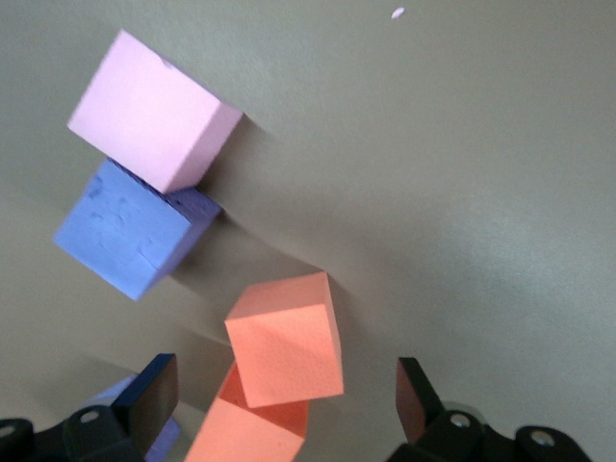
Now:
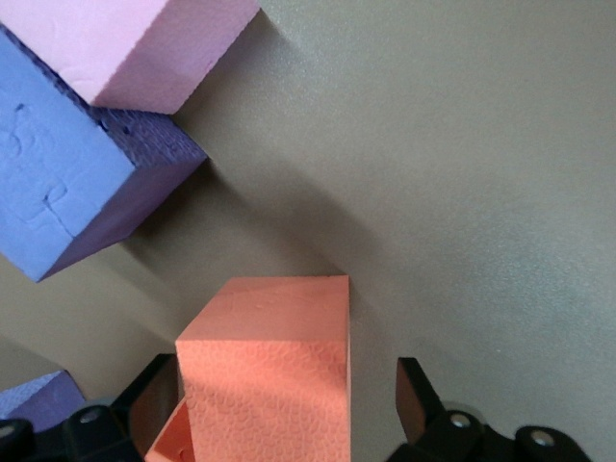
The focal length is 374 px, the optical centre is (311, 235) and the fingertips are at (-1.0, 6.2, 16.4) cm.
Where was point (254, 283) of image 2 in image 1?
[264, 285]
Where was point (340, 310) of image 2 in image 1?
[321, 291]
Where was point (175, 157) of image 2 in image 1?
[206, 212]
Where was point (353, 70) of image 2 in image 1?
[307, 142]
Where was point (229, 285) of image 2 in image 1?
[248, 289]
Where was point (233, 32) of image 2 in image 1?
[229, 130]
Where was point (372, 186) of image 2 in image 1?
[332, 211]
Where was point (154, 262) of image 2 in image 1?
[193, 283]
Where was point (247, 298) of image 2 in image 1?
[262, 294]
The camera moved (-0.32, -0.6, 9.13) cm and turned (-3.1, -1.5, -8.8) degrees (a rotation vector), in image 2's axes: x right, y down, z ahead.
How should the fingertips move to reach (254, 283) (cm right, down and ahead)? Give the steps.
In image 1: (264, 285)
Lens distortion: small
Without the rotation = (264, 285) rotated by (3.1, 1.5, 8.8) degrees = (269, 258)
Disparity in y = 258 − 283 = -25 px
Pixels from centre = 258 − 235 = 23 px
Depth = (focal length × move down − pixels from centre × move ahead) ÷ disparity = (374 × (-0.6) − 23 × 9.13) ÷ (-25) = (-224.4 − 209.99) ÷ (-25) = -434.39 ÷ (-25) = 17.4 cm
Right of the camera = (x − centre x) × depth ÷ focal length = (254 − 311) × 17.4 ÷ 374 = -2.7 cm
Down from the camera = (y − centre y) × depth ÷ focal length = (283 − 235) × 17.4 ÷ 374 = 2.2 cm
From the fingertips = (right, down, depth) − fingertips = (-2.7, 2.2, 17.4) − (-1.0, 6.2, 16.4) = (-1.7, -4.0, 1.0) cm
Between the fingers? no
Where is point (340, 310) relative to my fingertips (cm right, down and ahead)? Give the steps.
In image 1: (321, 291)
Lens distortion: small
Without the rotation = (321, 291) rotated by (3.1, 1.5, 8.8) degrees = (324, 272)
Disparity in y = 272 − 310 = -38 px
Pixels from centre = 272 − 235 = 37 px
Depth = (focal length × move down − pixels from centre × move ahead) ÷ disparity = (374 × (-0.6) − 37 × 9.13) ÷ (-38) = (-224.4 − 337.81) ÷ (-38) = -562.21 ÷ (-38) = 14.8 cm
Right of the camera = (x − centre x) × depth ÷ focal length = (340 − 311) × 14.8 ÷ 374 = 1.1 cm
Down from the camera = (y − centre y) × depth ÷ focal length = (310 − 235) × 14.8 ÷ 374 = 3.0 cm
From the fingertips = (right, down, depth) − fingertips = (1.1, 3.0, 14.8) − (-1.0, 6.2, 16.4) = (2.1, -3.2, -1.6) cm
Between the fingers? no
